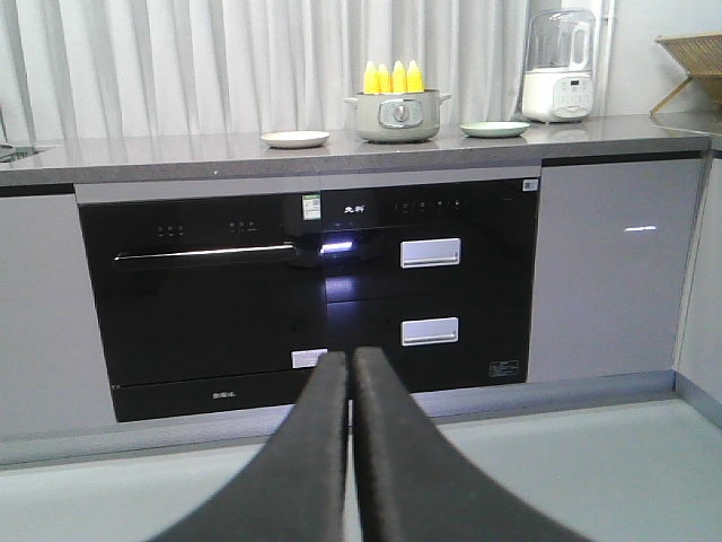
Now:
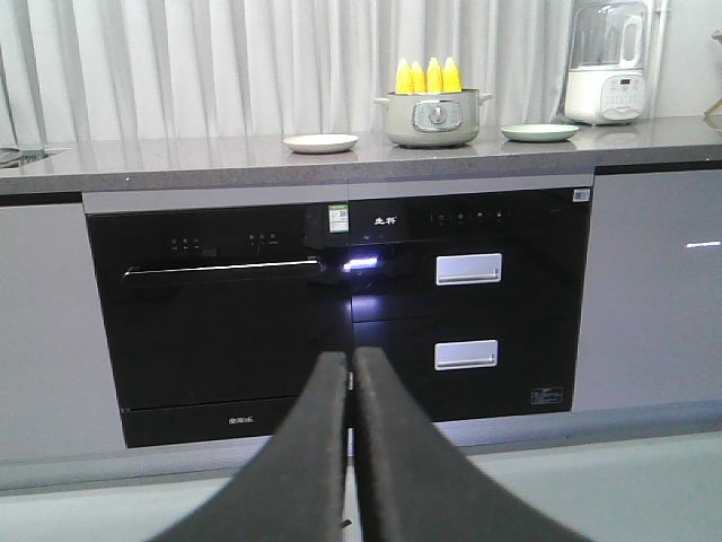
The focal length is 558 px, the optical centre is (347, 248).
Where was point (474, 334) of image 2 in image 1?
[437, 313]
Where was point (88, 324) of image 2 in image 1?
[81, 307]
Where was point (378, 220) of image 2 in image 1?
[348, 209]
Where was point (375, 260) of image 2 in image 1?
[349, 244]
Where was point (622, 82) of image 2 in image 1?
[571, 83]
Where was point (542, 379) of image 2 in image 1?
[499, 353]
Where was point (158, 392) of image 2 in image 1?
[146, 369]
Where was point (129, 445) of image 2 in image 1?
[119, 419]
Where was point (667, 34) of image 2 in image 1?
[614, 38]
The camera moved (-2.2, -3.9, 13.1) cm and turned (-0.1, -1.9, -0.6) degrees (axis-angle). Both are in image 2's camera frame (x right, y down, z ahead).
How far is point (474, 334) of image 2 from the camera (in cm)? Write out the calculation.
In image 1: (437, 313)
Lens distortion: small
Corrected for the turn = (437, 313) rotated by (0.1, 1.9, 0.6) degrees = (455, 313)
Parallax in y = 313 - 334 = -21 px
Pixels from centre = 313 - 248 = 65 px
Depth = (focal length × move down - pixels from centre × move ahead) / parallax = (558 × (-3.9) - 65 × 13.1) / (-21) = (-2176.2 - 851.5) / (-21) = -3027.7 / (-21) = 144.2 cm
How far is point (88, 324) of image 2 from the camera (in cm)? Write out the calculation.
In image 1: (81, 307)
Lens distortion: small
Corrected for the turn = (81, 307) rotated by (0.1, 1.9, 0.6) degrees = (103, 302)
Parallax in y = 302 - 324 = -22 px
Pixels from centre = 302 - 248 = 54 px
Depth = (focal length × move down - pixels from centre × move ahead) / parallax = (558 × (-3.9) - 54 × 13.1) / (-22) = (-2176.2 - 707.4) / (-22) = -2883.6 / (-22) = 131.1 cm
